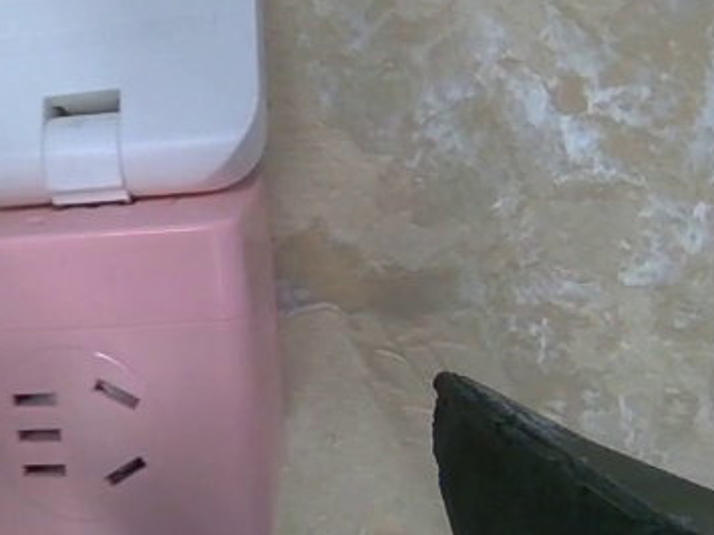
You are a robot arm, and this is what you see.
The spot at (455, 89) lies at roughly 19 cm from the camera.
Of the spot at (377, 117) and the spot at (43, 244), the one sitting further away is the spot at (377, 117).
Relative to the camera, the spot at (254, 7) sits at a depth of 16 cm.
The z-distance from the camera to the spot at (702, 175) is 19 cm.
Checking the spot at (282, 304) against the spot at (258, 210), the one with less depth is the spot at (258, 210).
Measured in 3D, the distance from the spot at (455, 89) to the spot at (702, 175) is 5 cm.
